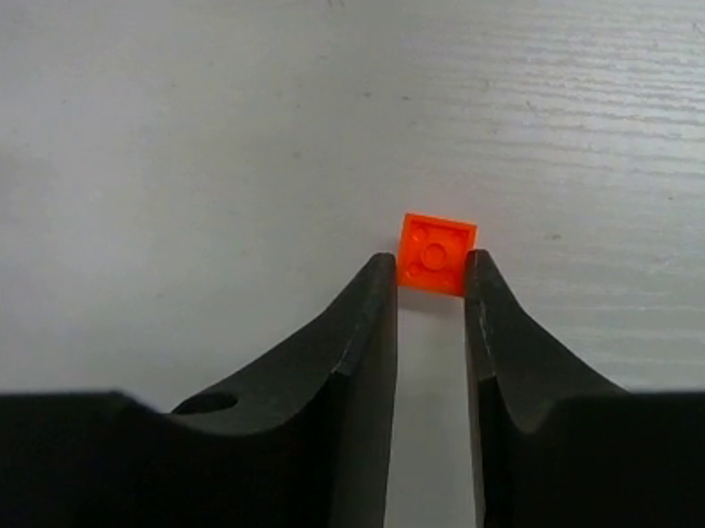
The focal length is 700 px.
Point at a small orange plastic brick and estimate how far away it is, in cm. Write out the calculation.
Pixel: (437, 244)
Opposite edges: (428, 290), (441, 219)
Size in pixels = √((441 − 428)² + (290 − 219)²) = 72 px
Physical size ≈ 1.6 cm
Distance from the camera = focal length × physical size / size in pixels = 700 × 1.6 / 72 = 15.6 cm
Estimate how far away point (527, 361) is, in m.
0.088
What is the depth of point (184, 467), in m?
0.041
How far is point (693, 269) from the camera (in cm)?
16.8
